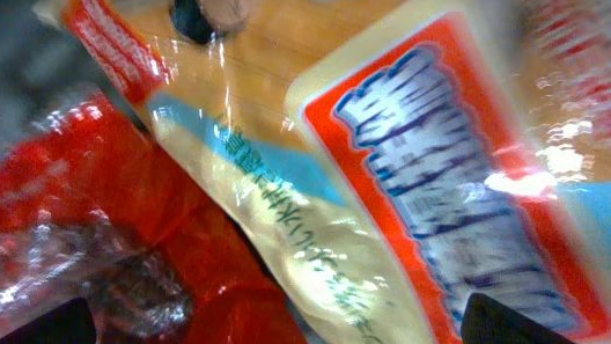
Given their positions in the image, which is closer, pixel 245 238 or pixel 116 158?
pixel 116 158

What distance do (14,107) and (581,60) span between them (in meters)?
0.16

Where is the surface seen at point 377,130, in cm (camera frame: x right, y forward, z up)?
(1.8, 9.8, 1.1)

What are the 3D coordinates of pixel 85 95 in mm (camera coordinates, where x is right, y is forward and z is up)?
(-73, 119, 25)

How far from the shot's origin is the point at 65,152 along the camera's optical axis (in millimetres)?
99

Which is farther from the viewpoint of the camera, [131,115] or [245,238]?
[245,238]

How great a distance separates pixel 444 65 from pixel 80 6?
9.0 centimetres

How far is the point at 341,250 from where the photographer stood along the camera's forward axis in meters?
0.11

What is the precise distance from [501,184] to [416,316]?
0.04 meters

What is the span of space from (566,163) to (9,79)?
0.16 metres

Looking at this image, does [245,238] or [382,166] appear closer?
[382,166]

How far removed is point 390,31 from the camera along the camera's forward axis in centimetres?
8.7

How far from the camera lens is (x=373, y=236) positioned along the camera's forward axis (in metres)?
0.11

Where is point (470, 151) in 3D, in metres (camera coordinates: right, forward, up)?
(0.040, 0.094, 0.005)

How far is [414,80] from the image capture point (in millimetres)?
92

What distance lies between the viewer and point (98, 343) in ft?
0.39

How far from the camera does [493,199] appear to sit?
9.4cm

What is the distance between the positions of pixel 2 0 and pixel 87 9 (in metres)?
0.04

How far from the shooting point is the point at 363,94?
9.4 cm

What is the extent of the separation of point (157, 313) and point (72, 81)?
82mm

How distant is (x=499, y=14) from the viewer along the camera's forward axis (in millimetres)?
85
